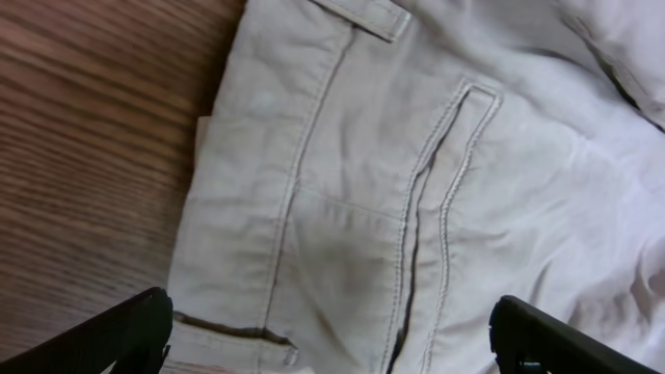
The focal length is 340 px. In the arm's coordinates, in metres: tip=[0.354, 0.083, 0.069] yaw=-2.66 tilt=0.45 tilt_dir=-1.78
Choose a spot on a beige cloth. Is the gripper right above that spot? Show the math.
Beige cloth: pixel (430, 175)
Where the gripper would land: (286, 237)
Error right in the picture ≈ 0.080 m
Error up in the picture ≈ 0.030 m
Picture right, in the arm's axes = (cos(yaw), sin(yaw)) = (cos(-2.66), sin(-2.66)) = (-0.886, -0.463)
Picture up, in the arm's axes = (-sin(yaw), cos(yaw)) = (0.463, -0.886)
Move = error right · picture right + error up · picture up = 0.080 · (-0.886, -0.463) + 0.030 · (0.463, -0.886) = (-0.057, -0.064) m
Target = tip + move = (0.354, 0.083) + (-0.057, -0.064) = (0.297, 0.019) m
Length of the move = √((-0.057)² + (-0.064)²) = 0.086 m
Lined up (within 0.02 m)? 0.086 ≥ 0.02, so no
